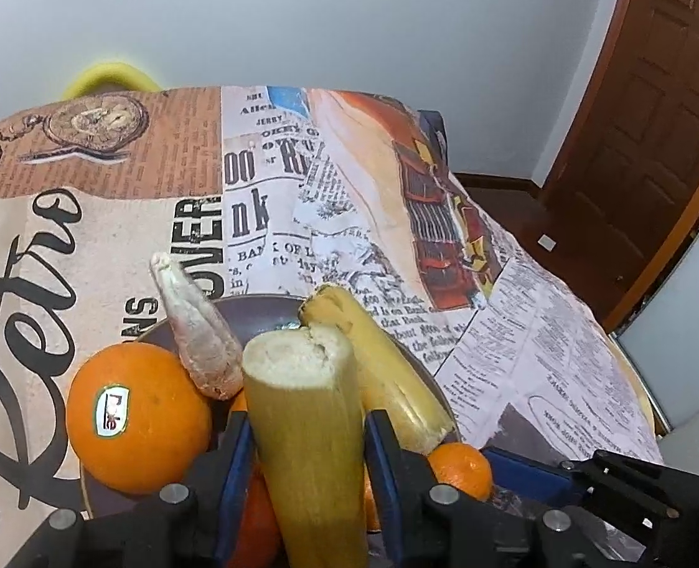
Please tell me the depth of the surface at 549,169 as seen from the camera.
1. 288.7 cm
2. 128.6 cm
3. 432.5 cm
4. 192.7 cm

4. 192.7 cm

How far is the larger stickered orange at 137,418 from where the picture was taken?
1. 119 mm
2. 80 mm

1. 119 mm

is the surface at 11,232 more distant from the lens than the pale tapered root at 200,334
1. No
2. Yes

2. Yes

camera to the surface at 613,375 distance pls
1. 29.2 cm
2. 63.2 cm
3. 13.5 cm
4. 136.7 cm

1. 29.2 cm

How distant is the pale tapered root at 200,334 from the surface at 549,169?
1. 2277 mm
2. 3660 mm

1. 2277 mm

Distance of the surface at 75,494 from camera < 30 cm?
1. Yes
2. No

1. Yes

